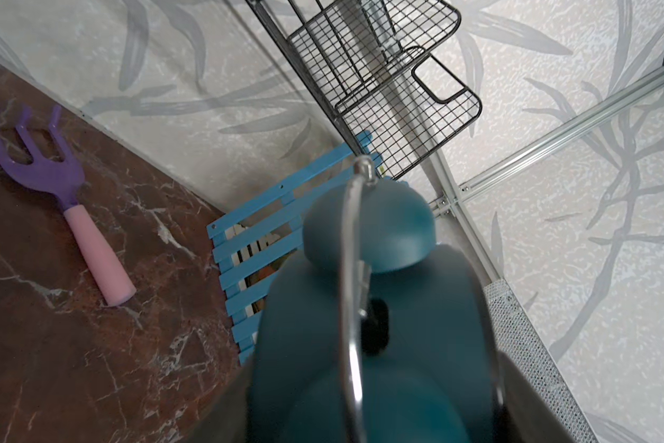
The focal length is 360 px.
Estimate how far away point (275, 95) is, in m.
0.568
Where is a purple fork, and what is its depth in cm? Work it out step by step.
Pixel: (57, 177)
Edge pixels: (20, 117), (120, 303)
Size in pixels = sqrt((120 - 20)^2 + (303 - 117)^2) = 211 px
Actual size ≈ 20.9 cm
Distance from the camera = focal length * actual size / size in pixels = 360 * 20.9 / 211 = 35.7 cm
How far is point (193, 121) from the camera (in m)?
0.544
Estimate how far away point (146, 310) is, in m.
0.398
